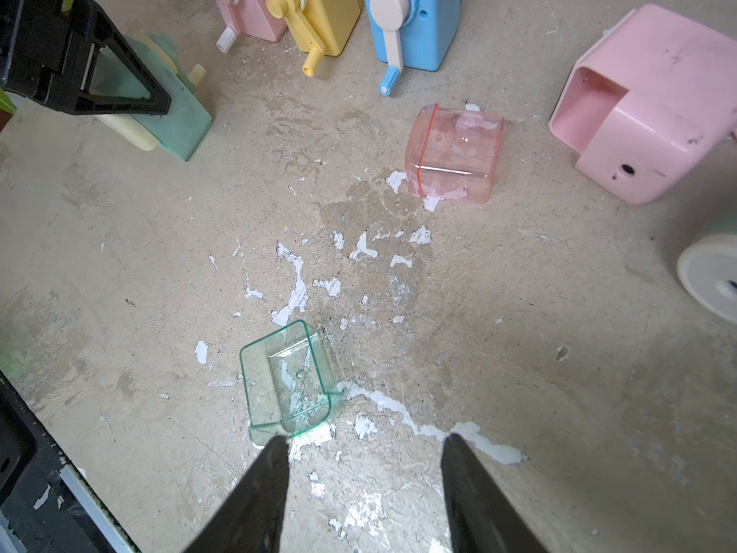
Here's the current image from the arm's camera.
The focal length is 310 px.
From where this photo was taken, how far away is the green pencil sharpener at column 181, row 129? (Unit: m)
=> around 0.28 m
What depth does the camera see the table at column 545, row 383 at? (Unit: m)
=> around 0.19 m
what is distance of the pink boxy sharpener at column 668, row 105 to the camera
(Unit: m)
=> around 0.16 m
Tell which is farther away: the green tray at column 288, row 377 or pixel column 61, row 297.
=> pixel column 61, row 297
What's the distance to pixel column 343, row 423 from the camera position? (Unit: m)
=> around 0.21 m
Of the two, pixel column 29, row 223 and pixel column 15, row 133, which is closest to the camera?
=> pixel column 29, row 223
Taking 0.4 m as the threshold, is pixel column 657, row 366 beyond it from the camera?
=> no
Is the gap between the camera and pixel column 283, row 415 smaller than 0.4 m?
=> yes
